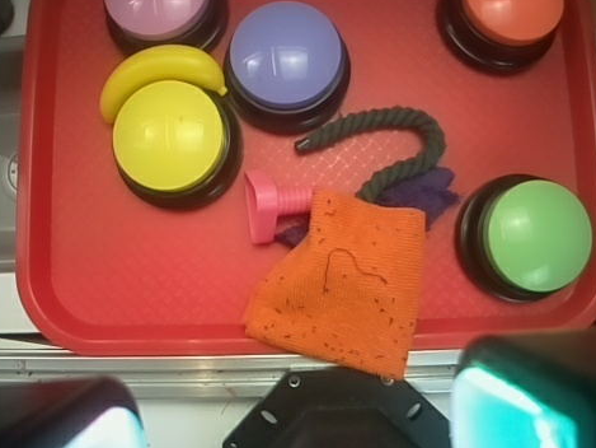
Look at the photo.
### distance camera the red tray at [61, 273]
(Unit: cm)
27.5

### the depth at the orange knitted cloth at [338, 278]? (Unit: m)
0.239

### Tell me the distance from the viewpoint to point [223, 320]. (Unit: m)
0.274

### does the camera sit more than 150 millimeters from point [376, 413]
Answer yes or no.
yes

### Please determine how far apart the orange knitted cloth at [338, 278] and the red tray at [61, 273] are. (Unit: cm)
18.4

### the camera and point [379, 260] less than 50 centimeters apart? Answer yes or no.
yes

